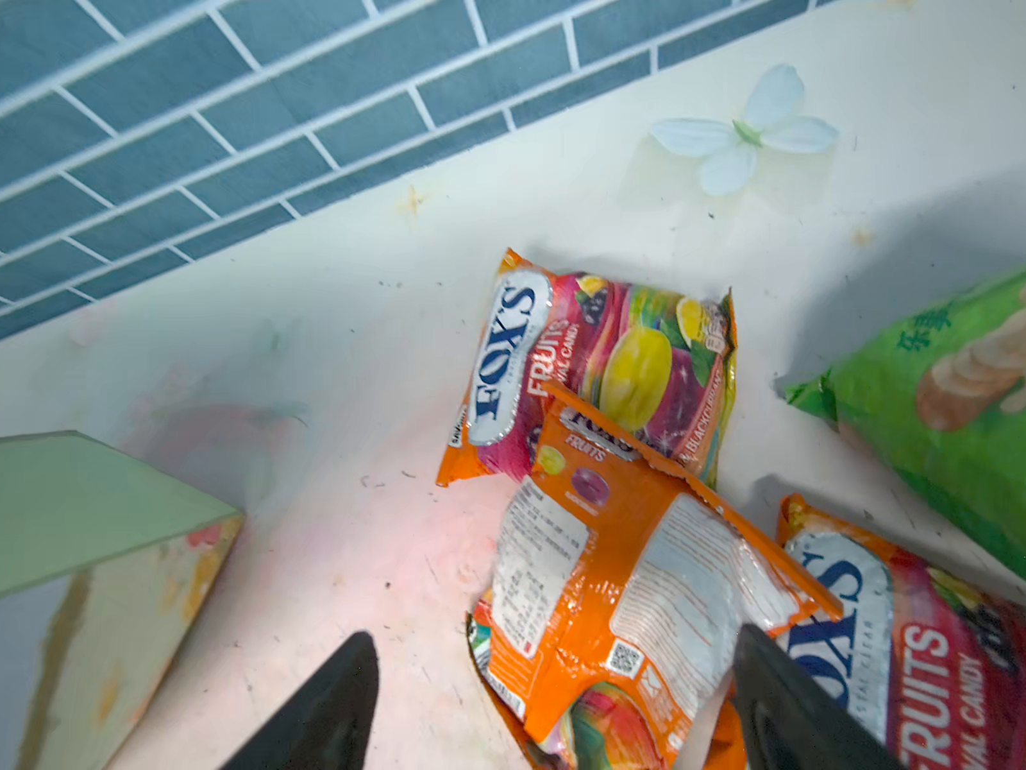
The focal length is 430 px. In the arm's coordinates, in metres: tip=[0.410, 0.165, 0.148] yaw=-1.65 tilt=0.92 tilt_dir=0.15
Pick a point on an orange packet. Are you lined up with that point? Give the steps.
Orange packet: pixel (622, 586)
Spot straight below the gripper: (604, 634)
Error right in the image ≈ 0.009 m
Error up in the image ≈ 0.016 m
Image right, in the arm's axes = (cos(yaw), sin(yaw)) = (cos(-1.65), sin(-1.65)) = (-0.079, -0.997)
Image up, in the arm's axes = (-sin(yaw), cos(yaw)) = (0.997, -0.079)
Move = error right × image right + error up × image up = 0.009 × (-0.079, -0.997) + 0.016 × (0.997, -0.079) = (0.015, -0.010) m
Goal = tip + move = (0.410, 0.165) + (0.015, -0.010) = (0.425, 0.155) m
Distance to move = √(0.015² + (-0.010)²) = 0.018 m
Lined up (within 0.02 m)? 0.018 < 0.02, so yes
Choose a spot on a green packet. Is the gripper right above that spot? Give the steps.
Green packet: pixel (1021, 412)
Spot straight below the gripper: (604, 634)
Error right in the image ≈ 0.131 m
Error up in the image ≈ 0.057 m
Image right, in the arm's axes = (cos(yaw), sin(yaw)) = (cos(-1.65), sin(-1.65)) = (-0.079, -0.997)
Image up, in the arm's axes = (-sin(yaw), cos(yaw)) = (0.997, -0.079)
Move = error right × image right + error up × image up = 0.131 × (-0.079, -0.997) + 0.057 × (0.997, -0.079) = (0.046, -0.135) m
Goal = tip + move = (0.410, 0.165) + (0.046, -0.135) = (0.456, 0.030) m
Distance to move = √(0.046² + (-0.135)²) = 0.143 m
Lined up (within 0.02 m)? 0.143 ≥ 0.02, so no
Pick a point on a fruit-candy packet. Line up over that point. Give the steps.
Fruit-candy packet: pixel (594, 373)
Spot straight below the gripper: (604, 634)
Error right in the image ≈ 0.000 m
Error up in the image ≈ 0.108 m
Image right, in the arm's axes = (cos(yaw), sin(yaw)) = (cos(-1.65), sin(-1.65)) = (-0.079, -0.997)
Image up, in the arm's axes = (-sin(yaw), cos(yaw)) = (0.997, -0.079)
Move = error right × image right + error up × image up = 0.000 × (-0.079, -0.997) + 0.108 × (0.997, -0.079) = (0.108, -0.009) m
Goal = tip + move = (0.410, 0.165) + (0.108, -0.009) = (0.518, 0.156) m
Distance to move = √(0.108² + (-0.009)²) = 0.108 m
Lined up before the move (within 0.02 m)? 0.108 ≥ 0.02, so no
